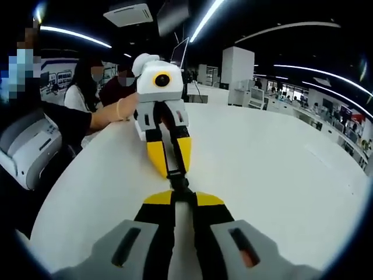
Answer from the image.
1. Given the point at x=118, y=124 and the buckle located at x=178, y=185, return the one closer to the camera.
buckle located at x=178, y=185
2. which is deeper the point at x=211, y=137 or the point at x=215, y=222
point at x=211, y=137
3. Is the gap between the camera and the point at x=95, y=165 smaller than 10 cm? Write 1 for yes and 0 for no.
0
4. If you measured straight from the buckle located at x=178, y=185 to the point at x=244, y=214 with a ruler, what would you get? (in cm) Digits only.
8.5
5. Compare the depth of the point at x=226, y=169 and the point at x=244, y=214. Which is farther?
point at x=226, y=169
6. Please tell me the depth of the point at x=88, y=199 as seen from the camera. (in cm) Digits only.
10.3
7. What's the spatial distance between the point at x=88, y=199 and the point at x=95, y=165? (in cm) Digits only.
7.2
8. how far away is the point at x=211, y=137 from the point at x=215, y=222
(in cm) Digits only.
22.2
